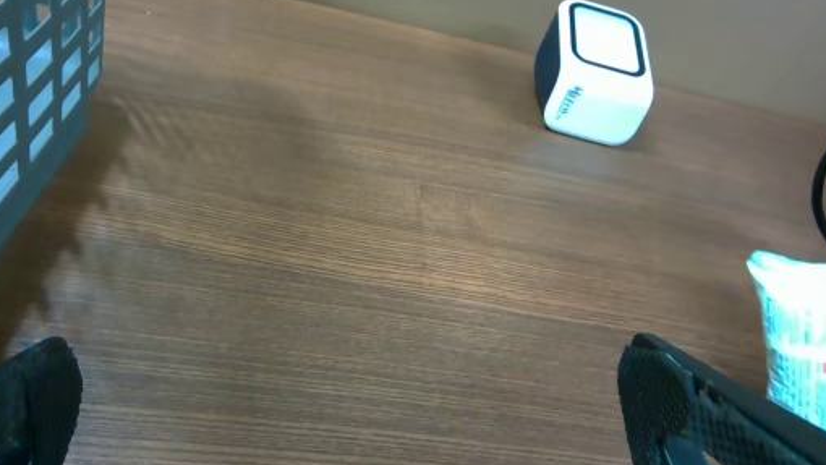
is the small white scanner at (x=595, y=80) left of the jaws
No

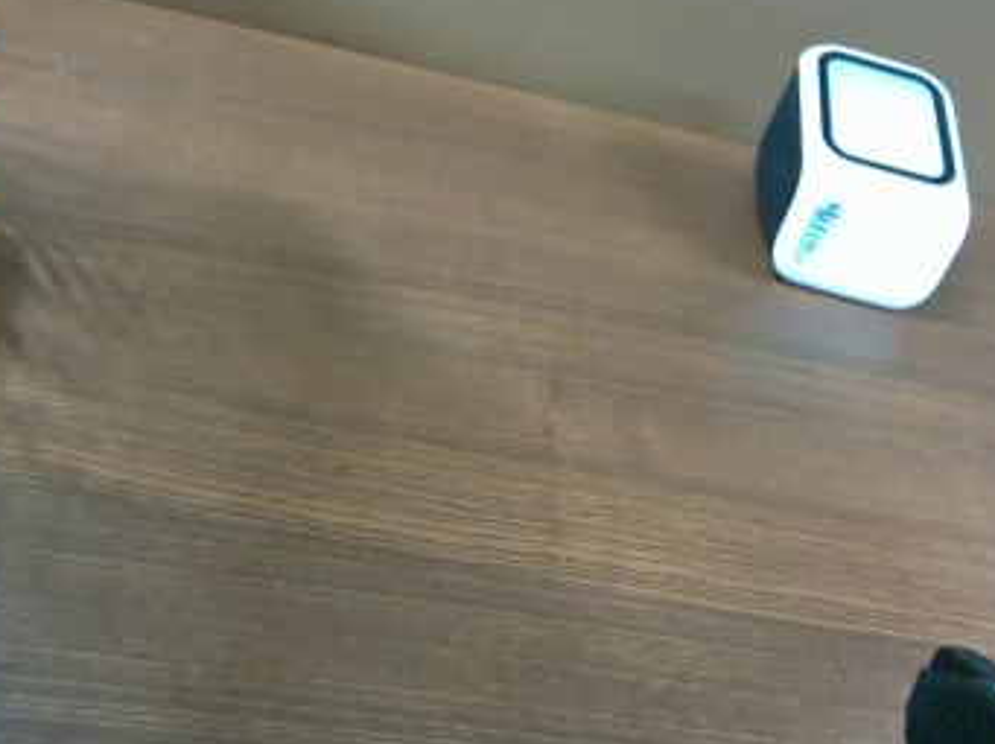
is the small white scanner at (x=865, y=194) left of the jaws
No

